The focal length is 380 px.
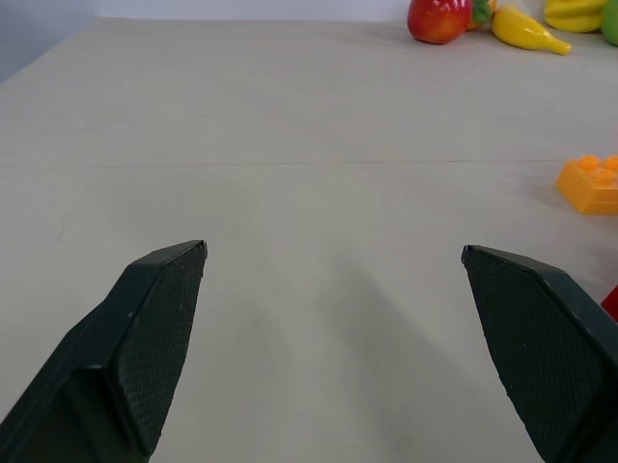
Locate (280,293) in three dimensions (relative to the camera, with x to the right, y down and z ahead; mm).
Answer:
(-12, 26, 161)

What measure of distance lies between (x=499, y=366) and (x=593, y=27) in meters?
0.677

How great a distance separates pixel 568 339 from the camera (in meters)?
0.063

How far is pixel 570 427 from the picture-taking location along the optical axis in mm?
62

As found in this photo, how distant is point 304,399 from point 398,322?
0.049 metres

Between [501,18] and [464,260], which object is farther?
[501,18]

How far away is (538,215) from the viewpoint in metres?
0.216

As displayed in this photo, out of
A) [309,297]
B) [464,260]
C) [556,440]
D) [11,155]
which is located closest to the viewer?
[556,440]

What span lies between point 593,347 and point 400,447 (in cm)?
7.4

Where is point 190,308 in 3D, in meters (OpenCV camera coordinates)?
(-0.028, 0.018, 0.090)

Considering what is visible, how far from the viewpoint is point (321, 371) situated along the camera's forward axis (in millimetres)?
134

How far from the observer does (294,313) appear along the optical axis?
15.4 cm

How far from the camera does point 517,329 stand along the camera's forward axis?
7.7 centimetres

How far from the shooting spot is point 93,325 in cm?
6.2

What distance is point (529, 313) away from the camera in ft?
0.239

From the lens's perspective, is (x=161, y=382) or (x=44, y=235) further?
(x=44, y=235)
